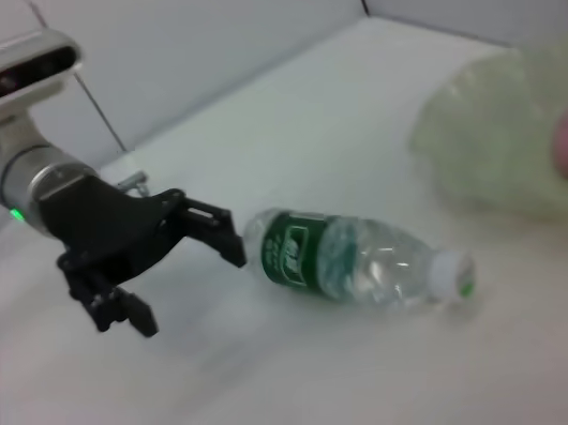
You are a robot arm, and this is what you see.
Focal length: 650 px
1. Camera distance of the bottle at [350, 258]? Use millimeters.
443 millimeters
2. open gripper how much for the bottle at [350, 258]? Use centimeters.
5.9 centimeters
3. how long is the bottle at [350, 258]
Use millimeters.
160 millimeters
